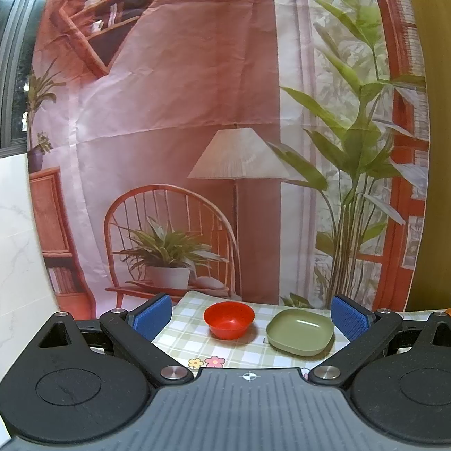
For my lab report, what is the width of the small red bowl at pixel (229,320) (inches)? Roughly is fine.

4 in.

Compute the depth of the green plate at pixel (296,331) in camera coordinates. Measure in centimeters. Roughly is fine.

57 cm.

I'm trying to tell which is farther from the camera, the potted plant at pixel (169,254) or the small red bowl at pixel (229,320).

The potted plant.

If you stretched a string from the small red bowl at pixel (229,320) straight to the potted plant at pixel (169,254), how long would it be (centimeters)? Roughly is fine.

26 cm.

